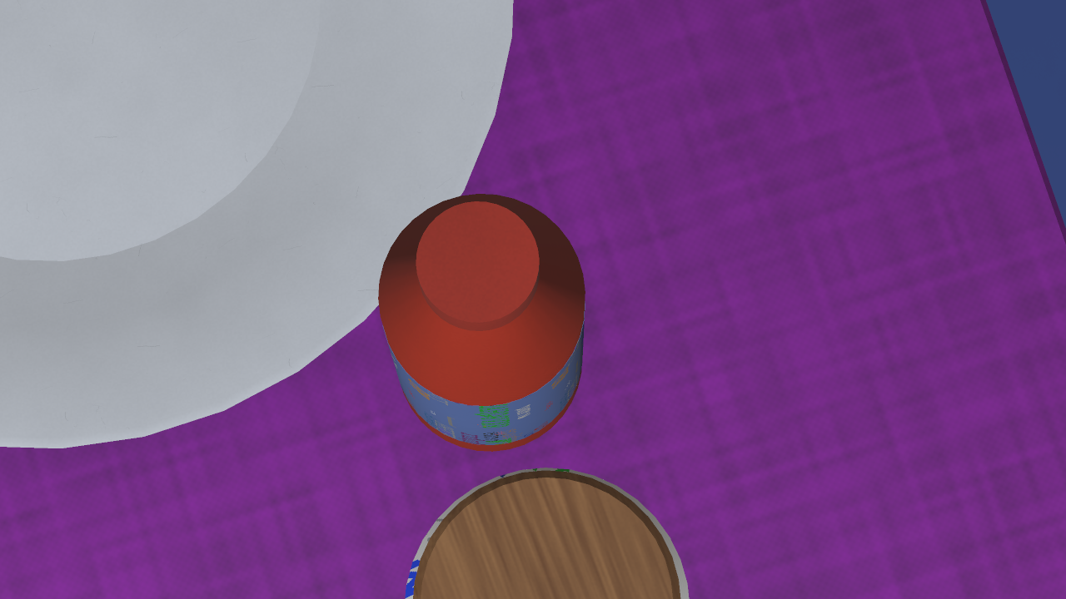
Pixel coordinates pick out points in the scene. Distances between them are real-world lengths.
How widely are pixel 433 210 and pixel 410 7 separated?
130 mm

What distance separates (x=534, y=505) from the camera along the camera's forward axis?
866mm

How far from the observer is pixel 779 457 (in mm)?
1010

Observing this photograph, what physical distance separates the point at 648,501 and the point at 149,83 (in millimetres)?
188

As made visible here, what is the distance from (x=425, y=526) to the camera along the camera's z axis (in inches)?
39.66

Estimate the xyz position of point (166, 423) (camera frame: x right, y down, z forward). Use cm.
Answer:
(-10.3, 3.5, 99.0)

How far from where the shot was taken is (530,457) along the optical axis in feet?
3.31

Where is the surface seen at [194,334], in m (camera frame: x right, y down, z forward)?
(-0.096, 0.010, 1.002)

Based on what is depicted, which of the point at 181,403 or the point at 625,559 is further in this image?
the point at 181,403

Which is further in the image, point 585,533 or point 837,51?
point 837,51

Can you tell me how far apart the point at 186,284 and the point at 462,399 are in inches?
5.20

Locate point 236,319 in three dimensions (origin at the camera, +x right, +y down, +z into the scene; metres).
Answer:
(-0.084, 0.006, 1.002)

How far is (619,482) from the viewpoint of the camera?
1009 mm

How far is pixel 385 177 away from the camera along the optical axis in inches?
39.71

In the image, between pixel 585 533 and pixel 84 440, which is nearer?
pixel 585 533

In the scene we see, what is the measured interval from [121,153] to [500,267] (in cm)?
20.0

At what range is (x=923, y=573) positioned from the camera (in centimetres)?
100.4

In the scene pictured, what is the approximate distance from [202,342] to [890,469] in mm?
199

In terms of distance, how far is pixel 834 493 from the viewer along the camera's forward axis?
1008 mm

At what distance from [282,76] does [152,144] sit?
0.139 feet

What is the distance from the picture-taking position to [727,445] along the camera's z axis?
101.1 cm
